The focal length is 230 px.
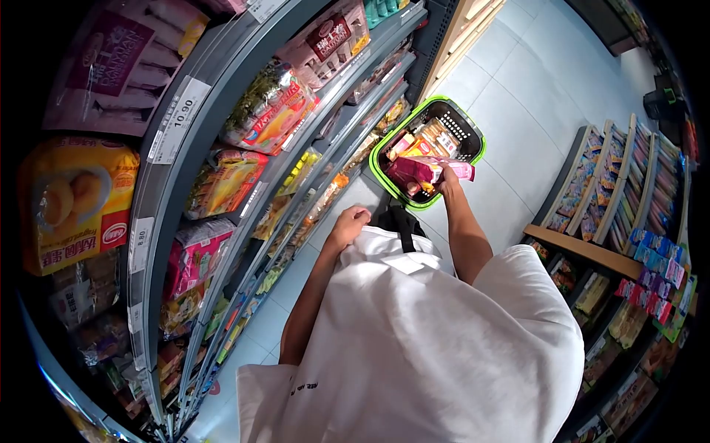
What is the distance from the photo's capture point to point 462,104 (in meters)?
1.28

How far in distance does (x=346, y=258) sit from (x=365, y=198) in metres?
1.04

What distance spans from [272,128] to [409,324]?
0.38 m

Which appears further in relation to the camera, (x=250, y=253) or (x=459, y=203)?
(x=250, y=253)

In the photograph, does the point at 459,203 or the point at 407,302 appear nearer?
the point at 407,302

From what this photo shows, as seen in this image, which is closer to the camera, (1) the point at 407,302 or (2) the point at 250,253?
(1) the point at 407,302

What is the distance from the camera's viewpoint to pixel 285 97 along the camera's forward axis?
1.028ft

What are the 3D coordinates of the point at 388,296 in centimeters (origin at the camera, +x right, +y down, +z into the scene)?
(3.6, 9.4, 28.5)

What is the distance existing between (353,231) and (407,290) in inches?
8.36

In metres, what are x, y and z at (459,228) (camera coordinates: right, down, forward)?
(0.218, 0.009, 0.468)

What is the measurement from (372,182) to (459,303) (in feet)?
4.03

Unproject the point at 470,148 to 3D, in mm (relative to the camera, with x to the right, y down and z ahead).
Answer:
(590, -407, 1073)

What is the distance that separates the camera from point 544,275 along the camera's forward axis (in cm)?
20.9

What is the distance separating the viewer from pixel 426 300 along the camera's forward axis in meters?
0.28

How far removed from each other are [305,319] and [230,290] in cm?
67.4

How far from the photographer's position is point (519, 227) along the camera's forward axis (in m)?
1.39

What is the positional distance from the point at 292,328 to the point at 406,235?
0.30 meters

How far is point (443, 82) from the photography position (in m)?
1.25

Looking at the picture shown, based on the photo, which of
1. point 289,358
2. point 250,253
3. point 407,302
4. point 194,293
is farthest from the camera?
point 250,253

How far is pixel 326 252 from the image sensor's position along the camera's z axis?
0.45 meters

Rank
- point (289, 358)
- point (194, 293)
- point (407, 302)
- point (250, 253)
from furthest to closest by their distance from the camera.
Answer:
point (250, 253) > point (194, 293) > point (289, 358) > point (407, 302)

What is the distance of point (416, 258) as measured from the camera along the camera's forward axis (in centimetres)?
39.3

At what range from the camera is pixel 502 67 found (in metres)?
1.10
